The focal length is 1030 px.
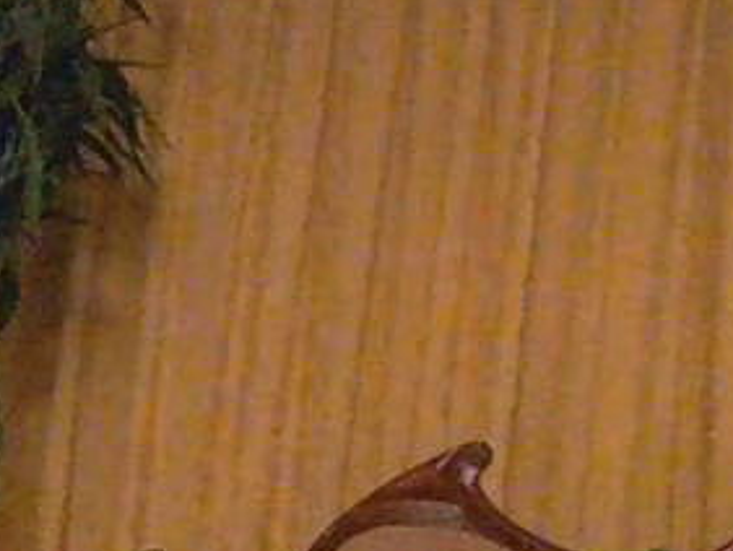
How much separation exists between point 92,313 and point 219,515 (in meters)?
0.59

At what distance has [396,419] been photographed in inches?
95.46

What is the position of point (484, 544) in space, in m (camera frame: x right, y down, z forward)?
(0.214, 0.487, 1.831)

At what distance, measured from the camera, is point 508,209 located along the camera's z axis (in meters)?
2.44

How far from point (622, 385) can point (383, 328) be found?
1.880 feet

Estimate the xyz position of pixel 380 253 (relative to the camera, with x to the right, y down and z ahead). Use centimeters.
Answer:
(3.4, -5.1, 246.5)

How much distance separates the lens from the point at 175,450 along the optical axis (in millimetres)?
2485

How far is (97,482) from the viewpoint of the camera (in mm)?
2488

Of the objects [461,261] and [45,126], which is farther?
[461,261]

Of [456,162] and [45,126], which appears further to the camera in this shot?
[456,162]

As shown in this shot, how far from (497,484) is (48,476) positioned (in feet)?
3.60

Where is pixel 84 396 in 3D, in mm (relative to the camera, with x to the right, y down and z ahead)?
(-697, 300, 2513)

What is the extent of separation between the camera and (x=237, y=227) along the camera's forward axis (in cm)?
251.8

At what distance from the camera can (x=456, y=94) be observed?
2.48m

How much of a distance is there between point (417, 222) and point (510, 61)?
0.44 meters

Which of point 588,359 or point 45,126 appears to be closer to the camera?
point 45,126

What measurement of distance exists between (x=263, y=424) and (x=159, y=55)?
0.96 metres

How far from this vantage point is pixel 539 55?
246.8 cm

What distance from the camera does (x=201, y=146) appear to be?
100.48 inches

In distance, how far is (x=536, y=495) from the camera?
2.37 metres

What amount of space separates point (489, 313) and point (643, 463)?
496mm
